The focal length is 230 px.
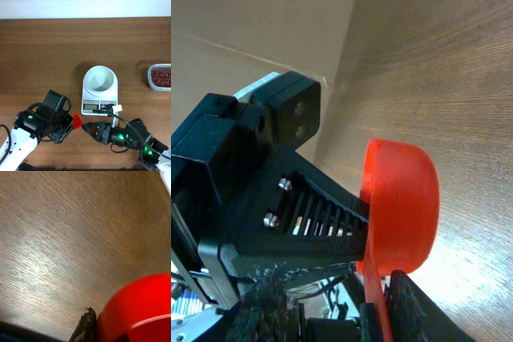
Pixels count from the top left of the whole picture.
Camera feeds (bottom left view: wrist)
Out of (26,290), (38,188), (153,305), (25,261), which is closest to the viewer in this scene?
(153,305)

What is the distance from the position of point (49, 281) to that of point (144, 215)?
0.11 m

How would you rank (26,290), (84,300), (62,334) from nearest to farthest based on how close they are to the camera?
(26,290) → (84,300) → (62,334)

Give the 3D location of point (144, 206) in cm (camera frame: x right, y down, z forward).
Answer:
(5.4, -4.5, 20.1)

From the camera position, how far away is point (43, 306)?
0.836 feet

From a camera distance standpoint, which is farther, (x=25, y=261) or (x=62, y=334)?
(x=62, y=334)

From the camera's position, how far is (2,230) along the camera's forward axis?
0.600 feet

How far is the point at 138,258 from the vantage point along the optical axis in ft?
0.80

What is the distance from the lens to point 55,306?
0.853 feet

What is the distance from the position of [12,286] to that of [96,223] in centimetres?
10.1

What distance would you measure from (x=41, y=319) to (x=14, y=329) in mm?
32

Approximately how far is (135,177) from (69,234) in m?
0.07

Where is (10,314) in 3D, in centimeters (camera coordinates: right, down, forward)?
(-7.9, 6.1, 25.0)

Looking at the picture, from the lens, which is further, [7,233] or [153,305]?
[7,233]

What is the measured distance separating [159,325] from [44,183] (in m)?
0.12

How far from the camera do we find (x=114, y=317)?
7.7 cm

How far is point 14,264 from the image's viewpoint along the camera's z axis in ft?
0.68

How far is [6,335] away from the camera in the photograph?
26.1 cm

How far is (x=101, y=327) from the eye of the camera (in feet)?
0.26

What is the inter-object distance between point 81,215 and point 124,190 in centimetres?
4.2

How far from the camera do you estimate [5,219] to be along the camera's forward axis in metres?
0.18

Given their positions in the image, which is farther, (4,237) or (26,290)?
(26,290)

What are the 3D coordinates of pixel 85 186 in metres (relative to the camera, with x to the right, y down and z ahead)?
(0.000, -0.055, 0.175)
